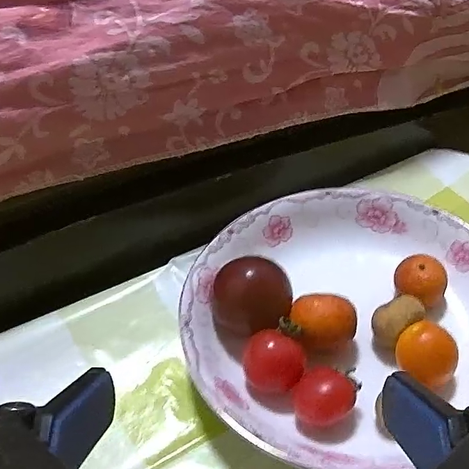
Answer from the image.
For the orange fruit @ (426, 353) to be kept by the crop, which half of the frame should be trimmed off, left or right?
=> left
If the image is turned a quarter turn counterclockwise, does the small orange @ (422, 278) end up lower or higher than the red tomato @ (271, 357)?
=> higher
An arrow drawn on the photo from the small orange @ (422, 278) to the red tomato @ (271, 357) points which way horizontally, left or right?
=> left
